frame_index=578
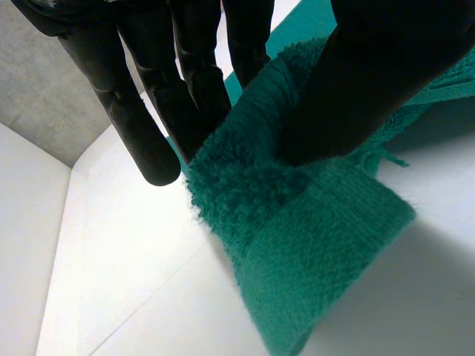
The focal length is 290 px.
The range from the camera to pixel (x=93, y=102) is 0.63 metres.
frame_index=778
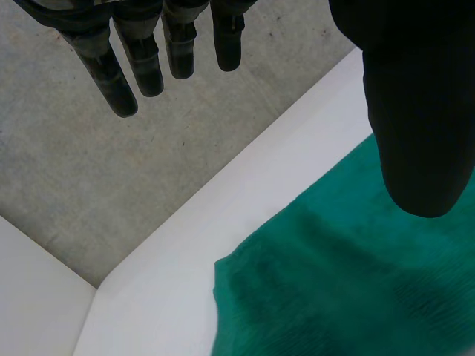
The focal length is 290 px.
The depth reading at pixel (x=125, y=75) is 0.58 metres.
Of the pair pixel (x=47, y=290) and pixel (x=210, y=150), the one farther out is pixel (x=210, y=150).
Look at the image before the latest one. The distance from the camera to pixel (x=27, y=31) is 0.53 metres.
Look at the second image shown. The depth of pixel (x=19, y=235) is 0.56 metres.
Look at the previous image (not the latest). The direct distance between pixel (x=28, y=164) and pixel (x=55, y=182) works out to 0.06 metres.
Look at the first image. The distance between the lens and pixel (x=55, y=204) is 0.52 metres.
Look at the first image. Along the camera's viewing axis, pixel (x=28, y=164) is 0.55 metres out.
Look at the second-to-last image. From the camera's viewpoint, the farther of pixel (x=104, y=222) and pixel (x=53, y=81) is pixel (x=53, y=81).
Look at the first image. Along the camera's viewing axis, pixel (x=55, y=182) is 0.57 metres out.
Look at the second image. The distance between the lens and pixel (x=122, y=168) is 0.62 metres.
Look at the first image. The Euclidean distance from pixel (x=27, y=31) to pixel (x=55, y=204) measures 0.33 metres.
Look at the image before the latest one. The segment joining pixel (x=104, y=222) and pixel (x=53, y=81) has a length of 0.36 metres.
